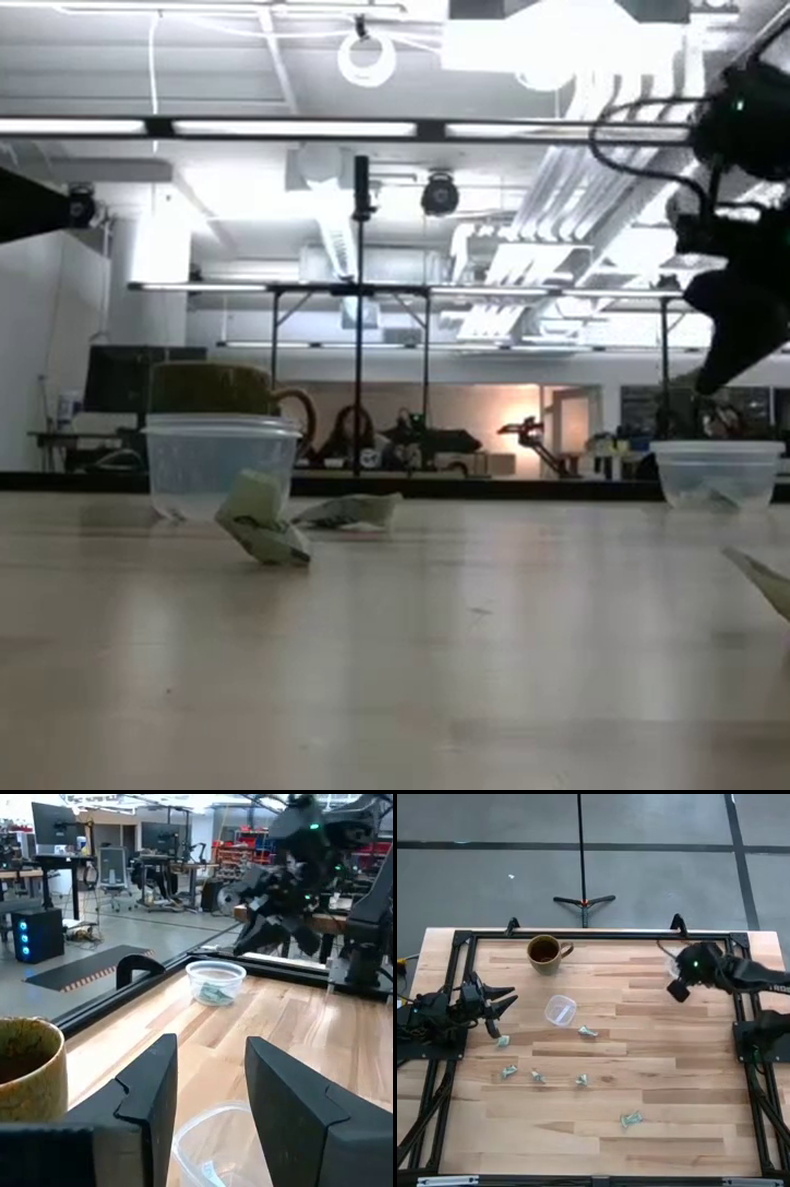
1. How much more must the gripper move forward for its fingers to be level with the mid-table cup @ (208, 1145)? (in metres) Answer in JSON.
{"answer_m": 0.15}
